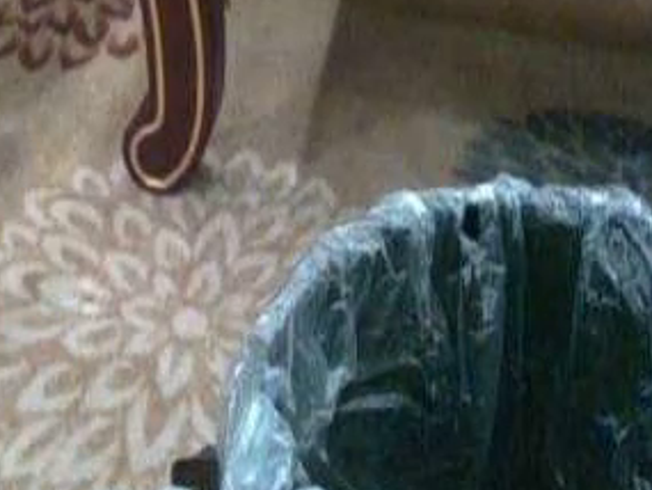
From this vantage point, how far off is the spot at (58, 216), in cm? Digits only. 73.1
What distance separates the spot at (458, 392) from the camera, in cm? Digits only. 28.2
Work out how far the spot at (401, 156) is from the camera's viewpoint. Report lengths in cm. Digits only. 86.4
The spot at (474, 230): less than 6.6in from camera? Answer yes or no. no
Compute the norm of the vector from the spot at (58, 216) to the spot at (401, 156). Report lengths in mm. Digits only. 384
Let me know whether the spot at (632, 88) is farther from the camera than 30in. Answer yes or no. yes
